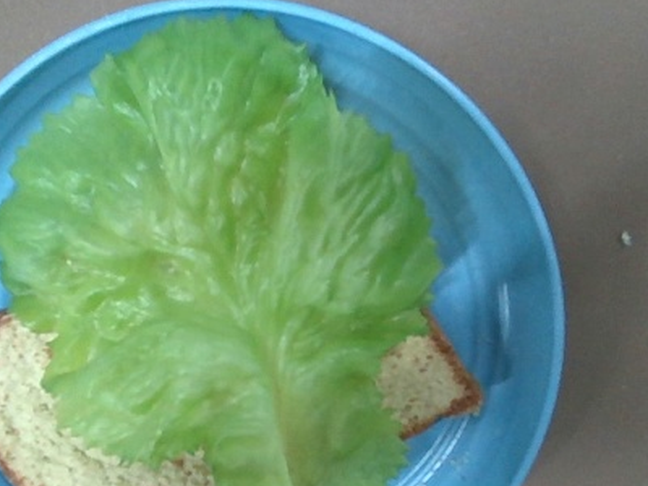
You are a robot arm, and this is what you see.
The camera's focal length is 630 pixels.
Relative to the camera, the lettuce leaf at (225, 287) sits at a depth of 0.165 m.
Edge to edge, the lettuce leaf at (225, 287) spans 0.140 m.
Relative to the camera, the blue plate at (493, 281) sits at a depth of 0.191 m.
